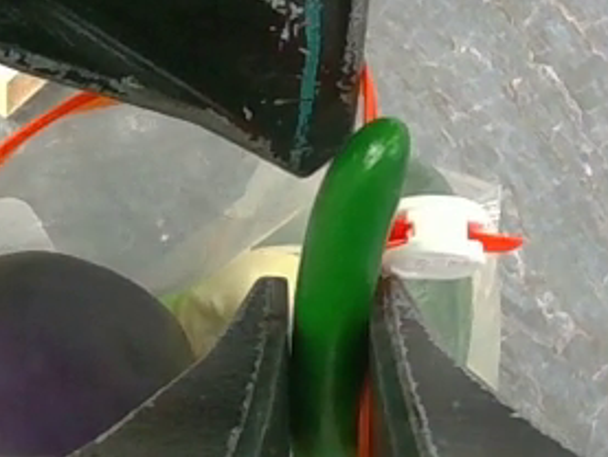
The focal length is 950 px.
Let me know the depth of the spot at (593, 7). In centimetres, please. Approx. 53.1 cm
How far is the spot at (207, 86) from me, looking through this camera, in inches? Approx. 5.6 in
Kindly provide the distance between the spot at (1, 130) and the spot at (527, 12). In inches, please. Approx. 11.3 in
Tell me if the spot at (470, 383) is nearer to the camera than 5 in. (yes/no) Yes
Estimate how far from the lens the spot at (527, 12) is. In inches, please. Approx. 20.3 in
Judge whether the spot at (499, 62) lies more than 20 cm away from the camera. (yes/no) Yes
